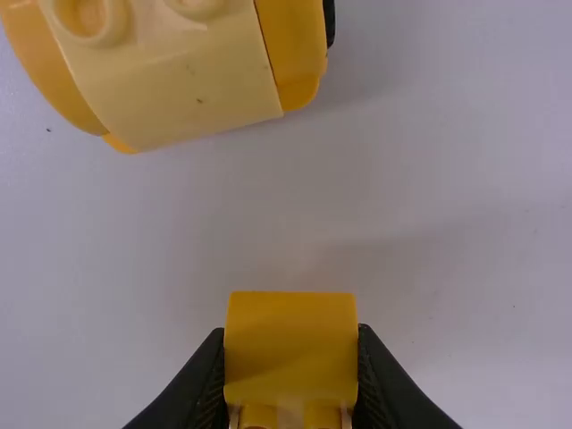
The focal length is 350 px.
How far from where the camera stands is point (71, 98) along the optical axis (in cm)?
6.2

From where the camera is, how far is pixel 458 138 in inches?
3.89

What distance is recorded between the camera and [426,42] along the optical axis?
0.09m

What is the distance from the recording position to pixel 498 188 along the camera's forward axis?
0.10m

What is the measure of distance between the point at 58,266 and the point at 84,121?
0.07 m

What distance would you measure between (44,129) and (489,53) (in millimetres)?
120

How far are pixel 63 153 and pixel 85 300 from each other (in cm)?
5.1

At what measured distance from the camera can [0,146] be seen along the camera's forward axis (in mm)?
96

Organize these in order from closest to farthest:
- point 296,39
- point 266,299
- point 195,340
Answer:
point 296,39 → point 266,299 → point 195,340

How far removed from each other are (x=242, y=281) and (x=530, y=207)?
0.09 metres

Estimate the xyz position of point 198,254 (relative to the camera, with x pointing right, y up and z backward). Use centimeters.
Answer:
(-2.8, -1.1, -11.2)

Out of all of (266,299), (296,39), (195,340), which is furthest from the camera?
(195,340)

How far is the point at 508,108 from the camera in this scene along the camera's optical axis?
9.6cm

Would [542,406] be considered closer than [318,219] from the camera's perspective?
No

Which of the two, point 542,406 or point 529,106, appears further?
point 542,406

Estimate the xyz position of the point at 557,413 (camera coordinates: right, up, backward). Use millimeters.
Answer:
(114, -82, -147)

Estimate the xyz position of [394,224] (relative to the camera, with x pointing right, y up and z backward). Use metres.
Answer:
(0.033, -0.002, -0.109)

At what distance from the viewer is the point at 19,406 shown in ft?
0.45

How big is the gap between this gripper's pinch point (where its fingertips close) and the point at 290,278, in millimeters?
26

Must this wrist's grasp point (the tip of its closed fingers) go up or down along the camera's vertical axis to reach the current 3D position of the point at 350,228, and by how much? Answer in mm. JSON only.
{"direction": "up", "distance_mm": 32}

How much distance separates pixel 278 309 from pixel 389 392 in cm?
3.4

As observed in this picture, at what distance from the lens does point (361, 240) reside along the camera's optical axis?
4.38 inches

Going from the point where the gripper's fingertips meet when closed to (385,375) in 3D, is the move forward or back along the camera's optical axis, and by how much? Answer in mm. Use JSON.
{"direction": "back", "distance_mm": 31}

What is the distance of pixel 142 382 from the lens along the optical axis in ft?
0.44

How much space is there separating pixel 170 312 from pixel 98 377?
0.144 feet

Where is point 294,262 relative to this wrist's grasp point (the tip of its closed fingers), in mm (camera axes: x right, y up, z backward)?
(2, 21, -19)

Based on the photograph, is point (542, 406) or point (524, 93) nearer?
point (524, 93)
